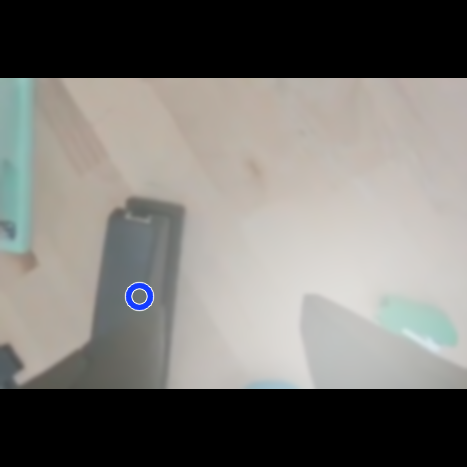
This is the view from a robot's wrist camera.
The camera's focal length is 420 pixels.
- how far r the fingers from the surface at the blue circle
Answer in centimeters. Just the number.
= 12.5
